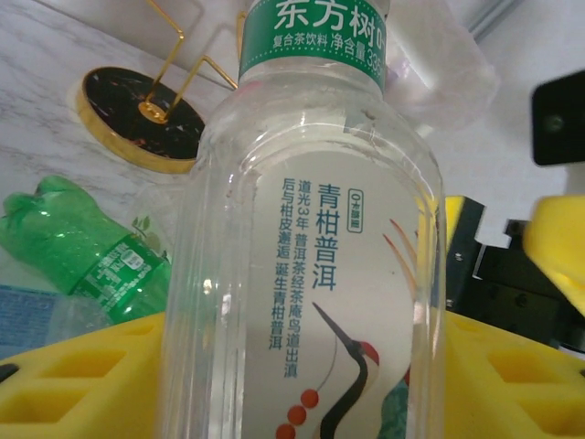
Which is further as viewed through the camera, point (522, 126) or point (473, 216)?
point (522, 126)

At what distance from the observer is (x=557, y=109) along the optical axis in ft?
0.543

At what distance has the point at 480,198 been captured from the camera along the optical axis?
0.713 metres

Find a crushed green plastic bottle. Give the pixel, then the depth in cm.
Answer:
(74,237), 23.3 cm

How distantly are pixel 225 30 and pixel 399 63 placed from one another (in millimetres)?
327

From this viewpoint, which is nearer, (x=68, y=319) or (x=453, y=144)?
(x=68, y=319)

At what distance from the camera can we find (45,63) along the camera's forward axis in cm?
38.7

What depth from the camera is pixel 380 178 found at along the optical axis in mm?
66

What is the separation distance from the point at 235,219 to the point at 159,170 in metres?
0.366

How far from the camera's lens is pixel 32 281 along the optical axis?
0.250 metres

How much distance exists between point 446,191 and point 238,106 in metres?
0.771

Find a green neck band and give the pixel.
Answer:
[313, 38]

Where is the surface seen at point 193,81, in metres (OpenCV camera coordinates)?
(-0.159, -0.221, 0.579)

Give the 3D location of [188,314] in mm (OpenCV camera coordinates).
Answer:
(-18, 17, 62)

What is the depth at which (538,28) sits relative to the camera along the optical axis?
675 mm

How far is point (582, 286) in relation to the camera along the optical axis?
79mm

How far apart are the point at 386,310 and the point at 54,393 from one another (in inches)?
2.20

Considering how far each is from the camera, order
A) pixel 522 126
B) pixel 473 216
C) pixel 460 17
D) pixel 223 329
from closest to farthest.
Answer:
pixel 223 329 → pixel 473 216 → pixel 522 126 → pixel 460 17

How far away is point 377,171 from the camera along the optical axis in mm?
66
